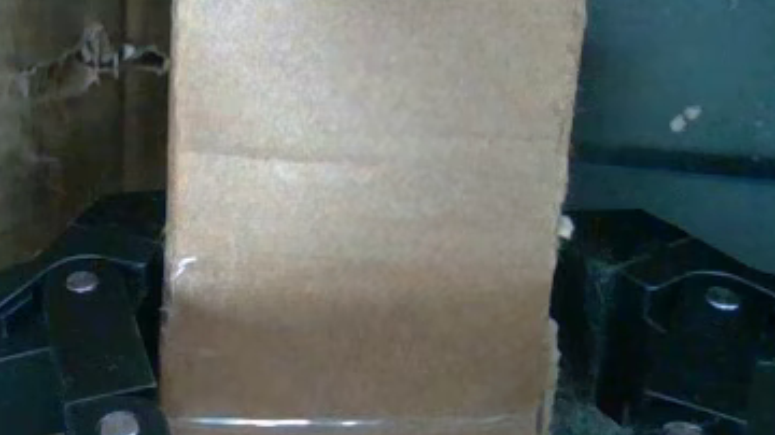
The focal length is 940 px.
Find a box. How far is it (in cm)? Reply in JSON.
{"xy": [373, 46], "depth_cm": 11.9}
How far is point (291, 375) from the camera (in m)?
0.127
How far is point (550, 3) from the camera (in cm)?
11.8
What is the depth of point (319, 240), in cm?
12.4
